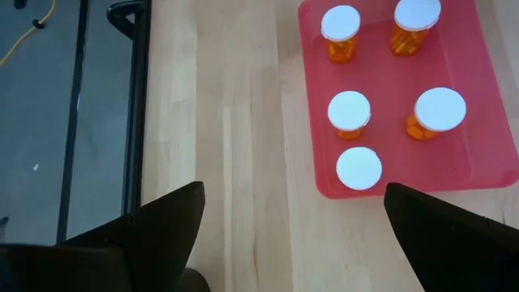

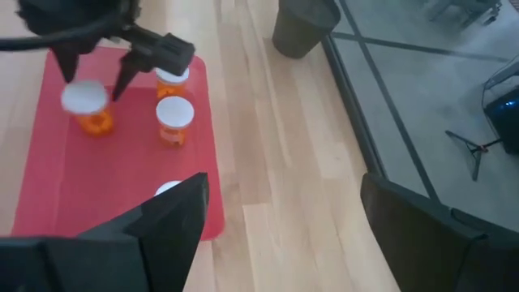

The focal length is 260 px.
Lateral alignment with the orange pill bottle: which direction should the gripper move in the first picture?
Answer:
right
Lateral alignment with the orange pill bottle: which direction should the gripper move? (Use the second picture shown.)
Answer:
left
